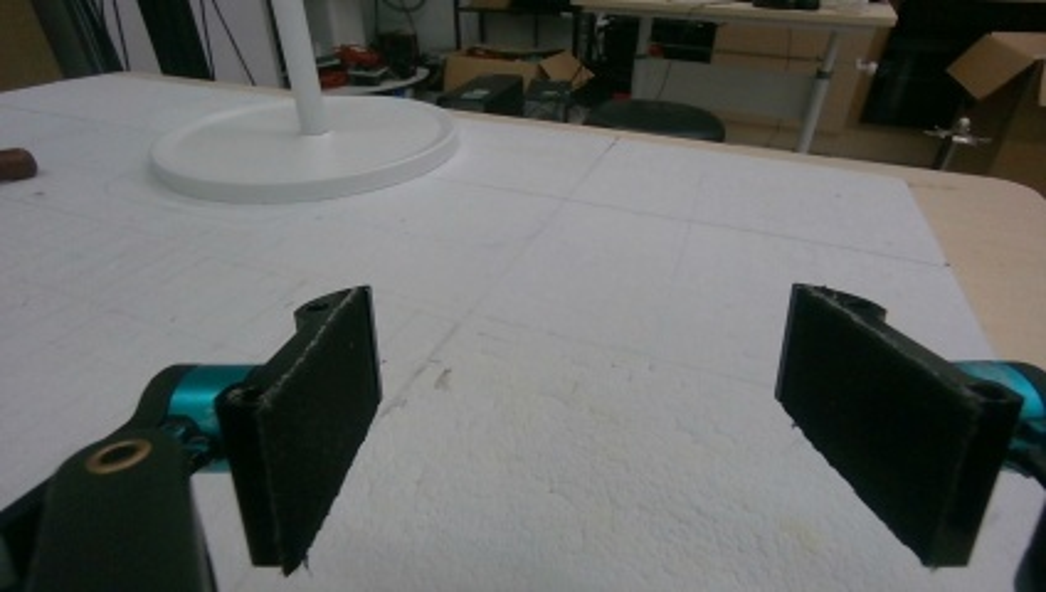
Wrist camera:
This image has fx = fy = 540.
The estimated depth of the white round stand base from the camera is 34.9 centimeters.
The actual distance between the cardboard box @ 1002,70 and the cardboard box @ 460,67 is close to 208.2 centimeters.
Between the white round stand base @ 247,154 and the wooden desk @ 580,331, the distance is 26.6 centimeters.
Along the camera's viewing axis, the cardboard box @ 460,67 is 264.1 centimeters out.
